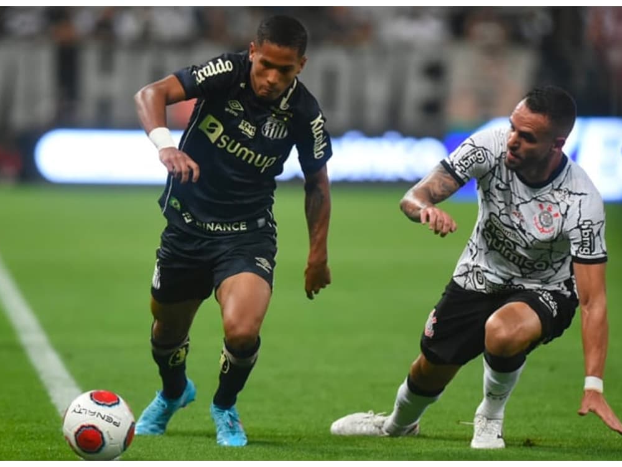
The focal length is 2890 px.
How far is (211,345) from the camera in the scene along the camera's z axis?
21654mm

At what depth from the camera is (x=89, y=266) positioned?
30.9m

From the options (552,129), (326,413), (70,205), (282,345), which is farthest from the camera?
(70,205)

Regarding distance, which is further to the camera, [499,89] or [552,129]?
[499,89]

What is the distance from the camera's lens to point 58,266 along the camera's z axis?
30599mm

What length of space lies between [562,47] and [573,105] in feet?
107

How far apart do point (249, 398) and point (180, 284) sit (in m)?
3.08

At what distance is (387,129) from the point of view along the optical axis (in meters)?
46.7

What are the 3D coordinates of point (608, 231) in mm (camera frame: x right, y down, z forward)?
(3908, -29, 37984)

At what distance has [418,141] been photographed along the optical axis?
4648 centimetres

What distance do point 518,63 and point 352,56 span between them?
2.72 meters

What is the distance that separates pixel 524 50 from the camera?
153 feet

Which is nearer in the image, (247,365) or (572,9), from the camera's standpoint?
(247,365)

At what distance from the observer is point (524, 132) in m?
13.1

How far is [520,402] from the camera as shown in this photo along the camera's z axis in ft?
55.3

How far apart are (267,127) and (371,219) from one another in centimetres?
2697

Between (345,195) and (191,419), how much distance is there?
30415mm

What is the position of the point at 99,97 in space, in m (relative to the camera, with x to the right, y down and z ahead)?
(-3.38, -2.17, 46.21)

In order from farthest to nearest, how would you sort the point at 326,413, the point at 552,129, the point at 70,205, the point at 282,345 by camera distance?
the point at 70,205 → the point at 282,345 → the point at 326,413 → the point at 552,129

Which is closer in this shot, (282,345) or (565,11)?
(282,345)

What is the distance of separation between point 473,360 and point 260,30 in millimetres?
7348

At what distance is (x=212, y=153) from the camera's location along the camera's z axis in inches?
549

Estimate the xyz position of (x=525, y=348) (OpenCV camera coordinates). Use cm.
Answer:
(99, 53, 1341)
